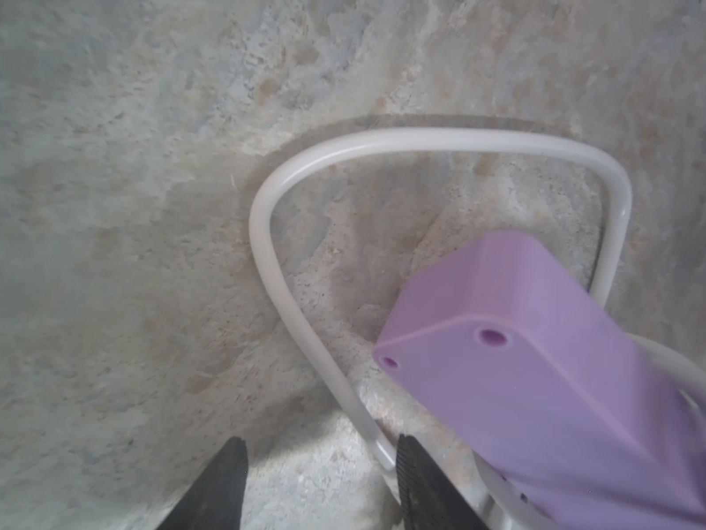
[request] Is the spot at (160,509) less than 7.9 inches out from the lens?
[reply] Yes.
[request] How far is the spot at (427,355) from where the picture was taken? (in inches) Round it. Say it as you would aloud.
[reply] Three inches.
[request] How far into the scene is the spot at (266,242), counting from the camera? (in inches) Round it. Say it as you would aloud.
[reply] Four inches.
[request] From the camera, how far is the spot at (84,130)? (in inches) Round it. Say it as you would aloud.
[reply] Three inches.
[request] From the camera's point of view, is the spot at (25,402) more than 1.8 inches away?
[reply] Yes.
